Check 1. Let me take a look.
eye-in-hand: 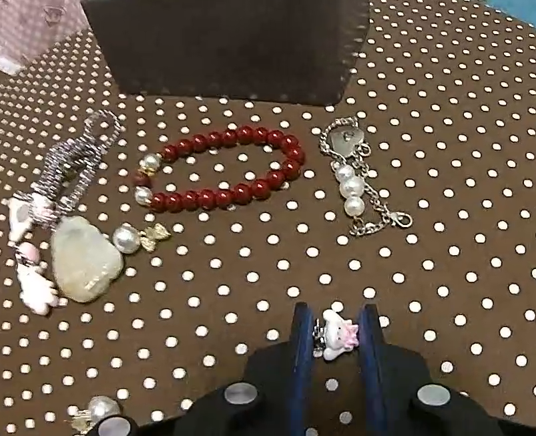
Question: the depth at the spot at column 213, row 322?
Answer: 0.143 m

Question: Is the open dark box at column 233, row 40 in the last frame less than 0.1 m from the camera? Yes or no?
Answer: no

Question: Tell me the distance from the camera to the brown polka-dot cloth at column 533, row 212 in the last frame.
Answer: 0.140 m

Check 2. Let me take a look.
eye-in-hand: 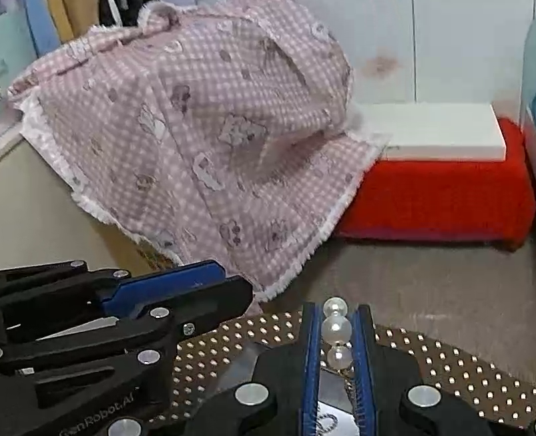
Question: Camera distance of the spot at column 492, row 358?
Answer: 0.943 m

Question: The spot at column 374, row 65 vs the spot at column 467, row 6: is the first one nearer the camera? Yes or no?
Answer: no

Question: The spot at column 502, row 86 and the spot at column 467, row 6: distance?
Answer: 0.306 m

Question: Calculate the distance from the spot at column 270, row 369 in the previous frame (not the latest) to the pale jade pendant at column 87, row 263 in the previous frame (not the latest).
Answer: 0.103 m

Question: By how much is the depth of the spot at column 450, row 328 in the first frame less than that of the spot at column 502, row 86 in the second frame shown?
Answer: 1.051 m

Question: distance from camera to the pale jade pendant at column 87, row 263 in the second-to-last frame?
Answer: 0.158 m

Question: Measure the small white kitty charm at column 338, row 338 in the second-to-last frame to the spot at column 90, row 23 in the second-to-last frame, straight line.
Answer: 0.207 m

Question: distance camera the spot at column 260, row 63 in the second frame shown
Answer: 0.949 m

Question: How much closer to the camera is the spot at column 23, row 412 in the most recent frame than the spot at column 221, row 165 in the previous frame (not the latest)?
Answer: 0.107 m

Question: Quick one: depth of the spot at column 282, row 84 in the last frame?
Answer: 1.011 m

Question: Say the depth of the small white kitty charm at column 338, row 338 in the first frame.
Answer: 0.126 m

